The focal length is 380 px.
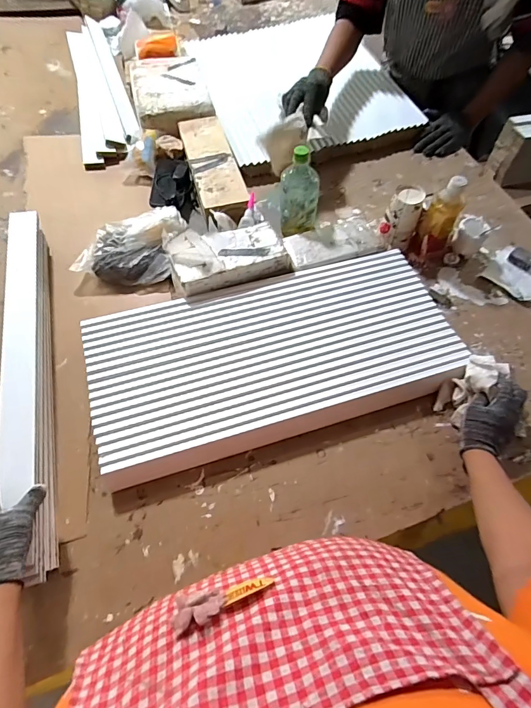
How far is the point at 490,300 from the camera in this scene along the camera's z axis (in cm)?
82.1

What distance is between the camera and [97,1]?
1403mm

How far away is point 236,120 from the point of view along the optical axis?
41.38 inches

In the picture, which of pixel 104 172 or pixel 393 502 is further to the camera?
pixel 104 172

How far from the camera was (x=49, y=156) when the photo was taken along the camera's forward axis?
1.014 meters

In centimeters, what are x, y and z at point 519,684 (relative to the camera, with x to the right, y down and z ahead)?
(12.2, 15.8, 18.6)

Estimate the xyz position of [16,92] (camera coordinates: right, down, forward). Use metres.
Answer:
(-0.769, -0.808, 1.163)

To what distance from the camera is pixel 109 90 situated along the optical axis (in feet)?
3.805

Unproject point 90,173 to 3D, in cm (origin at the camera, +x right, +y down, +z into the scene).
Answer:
(-45.9, -47.4, 99.6)

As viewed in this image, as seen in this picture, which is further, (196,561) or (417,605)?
(196,561)

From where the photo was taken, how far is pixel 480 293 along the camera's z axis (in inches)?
32.73

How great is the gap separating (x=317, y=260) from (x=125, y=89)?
0.903 meters

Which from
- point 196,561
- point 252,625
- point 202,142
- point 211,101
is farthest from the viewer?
point 211,101

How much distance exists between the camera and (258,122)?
1.048 m

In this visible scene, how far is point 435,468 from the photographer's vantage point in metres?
0.649

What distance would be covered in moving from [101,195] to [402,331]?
806 mm

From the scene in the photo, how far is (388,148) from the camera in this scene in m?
1.063

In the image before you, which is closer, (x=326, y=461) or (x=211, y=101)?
(x=326, y=461)

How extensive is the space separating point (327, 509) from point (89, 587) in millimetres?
364

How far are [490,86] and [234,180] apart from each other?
0.819 meters

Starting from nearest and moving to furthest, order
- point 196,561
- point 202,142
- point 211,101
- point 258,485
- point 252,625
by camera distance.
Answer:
point 252,625 < point 196,561 < point 258,485 < point 202,142 < point 211,101

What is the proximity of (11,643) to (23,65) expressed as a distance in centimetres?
161.5

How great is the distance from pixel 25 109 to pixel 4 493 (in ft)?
3.753
